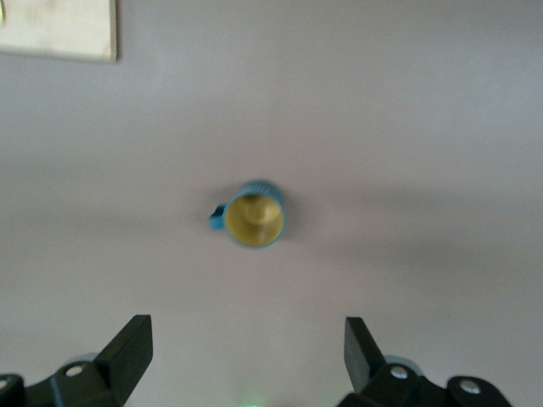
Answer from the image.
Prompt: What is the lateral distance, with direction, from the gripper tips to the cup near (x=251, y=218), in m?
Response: Left by 0.021 metres.

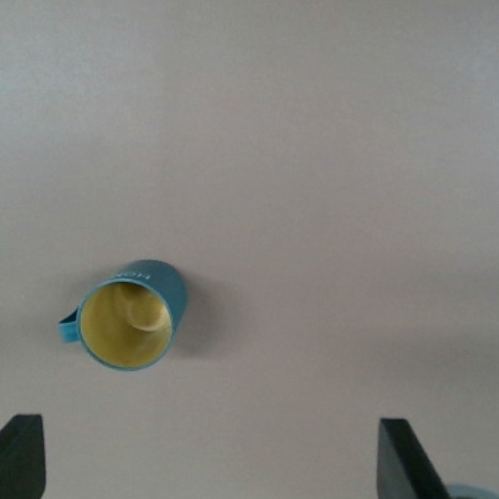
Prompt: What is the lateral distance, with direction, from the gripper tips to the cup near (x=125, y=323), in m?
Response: Left by 0.113 metres.

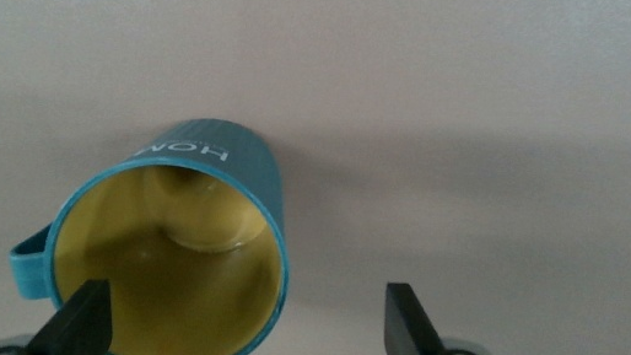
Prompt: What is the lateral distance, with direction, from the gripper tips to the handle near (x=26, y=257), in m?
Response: Left by 0.082 metres.

